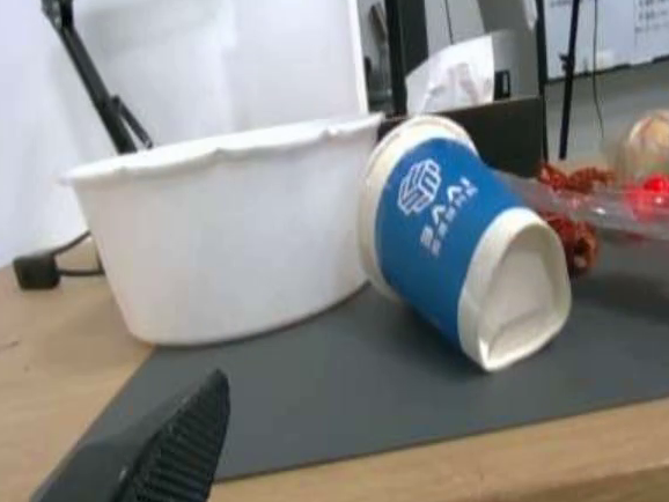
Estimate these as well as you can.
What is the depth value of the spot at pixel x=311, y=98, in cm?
roughly 77.3cm
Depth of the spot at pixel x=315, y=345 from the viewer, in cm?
roughly 32.6cm
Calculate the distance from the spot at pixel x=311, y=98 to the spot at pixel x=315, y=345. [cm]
roughly 48.6cm
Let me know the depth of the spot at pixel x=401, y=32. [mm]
roughly 926mm
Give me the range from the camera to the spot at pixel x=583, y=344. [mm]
roughly 258mm
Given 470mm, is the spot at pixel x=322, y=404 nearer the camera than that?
yes
